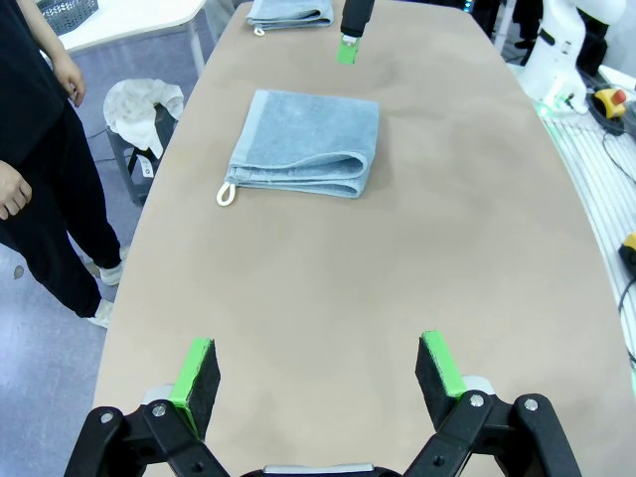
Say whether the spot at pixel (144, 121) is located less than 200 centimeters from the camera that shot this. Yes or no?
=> Yes.
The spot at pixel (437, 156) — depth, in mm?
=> Approx. 459 millimeters.
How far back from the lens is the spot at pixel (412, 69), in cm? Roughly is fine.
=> Approx. 58 centimeters.
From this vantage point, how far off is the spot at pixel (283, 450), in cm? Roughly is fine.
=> Approx. 28 centimeters.
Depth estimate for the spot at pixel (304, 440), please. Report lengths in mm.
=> Approx. 284 millimeters.
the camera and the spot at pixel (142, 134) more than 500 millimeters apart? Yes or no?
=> Yes.
